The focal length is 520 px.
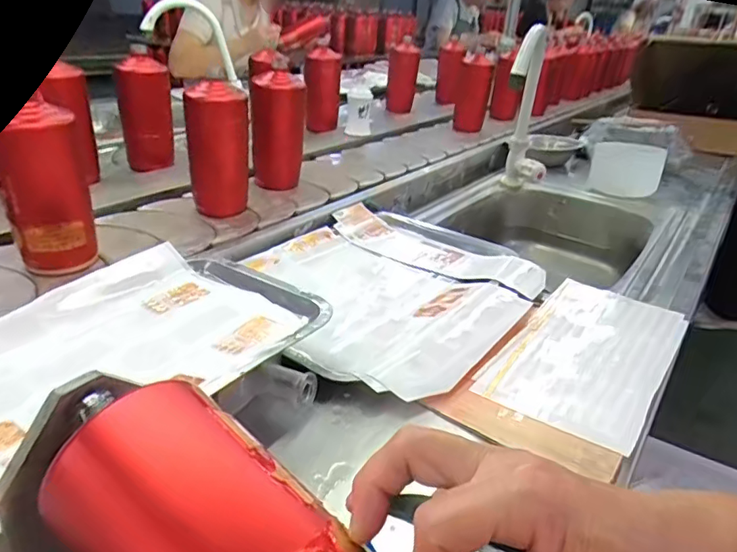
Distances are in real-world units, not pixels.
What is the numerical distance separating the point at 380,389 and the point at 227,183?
0.42 metres

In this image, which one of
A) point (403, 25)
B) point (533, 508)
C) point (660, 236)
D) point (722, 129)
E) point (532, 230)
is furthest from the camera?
point (403, 25)

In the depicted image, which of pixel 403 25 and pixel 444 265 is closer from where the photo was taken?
pixel 444 265

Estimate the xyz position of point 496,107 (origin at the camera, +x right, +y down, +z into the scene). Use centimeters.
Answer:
(35.5, -46.8, 145.6)

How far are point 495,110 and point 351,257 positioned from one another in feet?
3.20

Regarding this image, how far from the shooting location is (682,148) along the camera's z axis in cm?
117.9

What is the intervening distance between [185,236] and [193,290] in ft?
0.65

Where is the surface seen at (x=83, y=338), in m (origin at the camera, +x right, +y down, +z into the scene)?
(-0.230, 0.050, 0.424)

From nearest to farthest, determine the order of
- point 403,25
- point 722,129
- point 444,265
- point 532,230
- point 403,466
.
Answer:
point 403,466, point 444,265, point 532,230, point 722,129, point 403,25

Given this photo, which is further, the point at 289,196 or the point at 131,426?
the point at 289,196

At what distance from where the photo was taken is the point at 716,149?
1.36m

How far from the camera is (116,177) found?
34.36 inches

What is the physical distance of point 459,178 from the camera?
1.05 m

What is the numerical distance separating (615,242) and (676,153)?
0.36 m

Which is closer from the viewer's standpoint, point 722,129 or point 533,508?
point 533,508

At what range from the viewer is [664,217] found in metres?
0.89

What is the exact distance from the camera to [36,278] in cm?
56.9

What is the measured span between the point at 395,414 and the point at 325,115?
0.91m

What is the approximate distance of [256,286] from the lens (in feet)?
1.65

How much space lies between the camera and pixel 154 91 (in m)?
0.80

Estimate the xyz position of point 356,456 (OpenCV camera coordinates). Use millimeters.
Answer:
(-9, 138, 401)

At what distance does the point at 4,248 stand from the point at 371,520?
0.58 metres

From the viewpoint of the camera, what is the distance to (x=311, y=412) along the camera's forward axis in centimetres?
42.5
